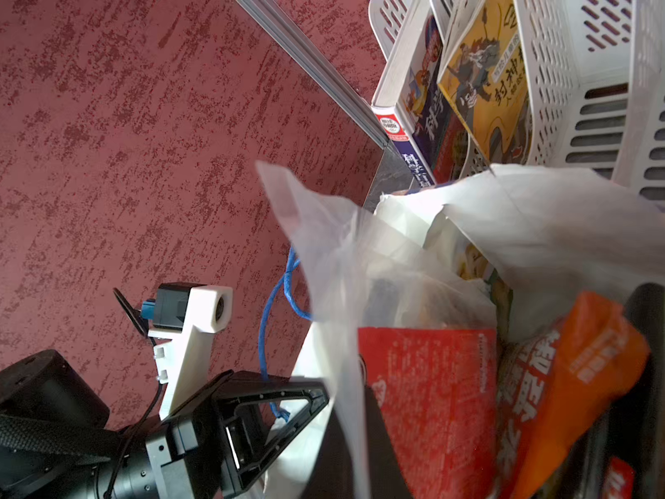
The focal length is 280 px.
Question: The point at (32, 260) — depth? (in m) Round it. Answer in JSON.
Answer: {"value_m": 0.41}

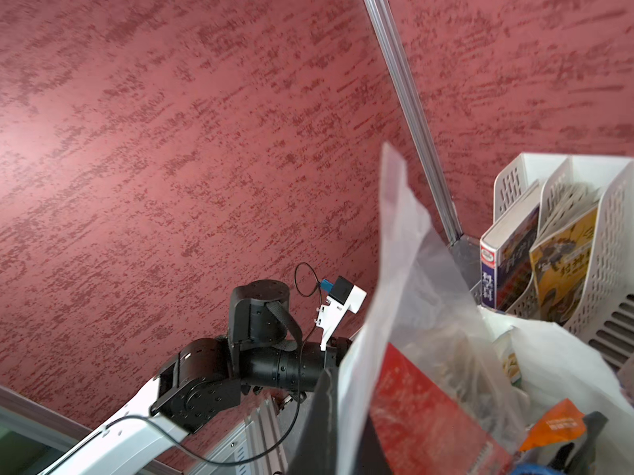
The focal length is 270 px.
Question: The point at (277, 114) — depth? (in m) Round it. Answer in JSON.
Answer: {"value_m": 0.57}

